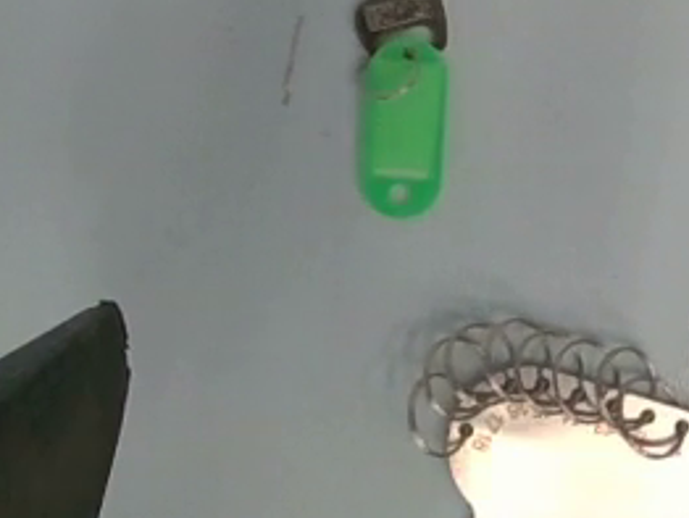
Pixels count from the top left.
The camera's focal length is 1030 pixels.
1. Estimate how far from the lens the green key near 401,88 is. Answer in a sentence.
The camera sees the green key near 401,88 at a depth of 276 mm.
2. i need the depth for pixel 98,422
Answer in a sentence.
The range from the camera to pixel 98,422 is 141 mm.
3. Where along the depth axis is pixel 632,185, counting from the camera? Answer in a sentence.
The camera is separated from pixel 632,185 by 277 mm.
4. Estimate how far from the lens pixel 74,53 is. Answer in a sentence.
Along the camera's viewing axis, pixel 74,53 is 282 mm out.
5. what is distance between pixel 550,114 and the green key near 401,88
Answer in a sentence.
In the real scene, pixel 550,114 and the green key near 401,88 are separated by 42 mm, point to point.
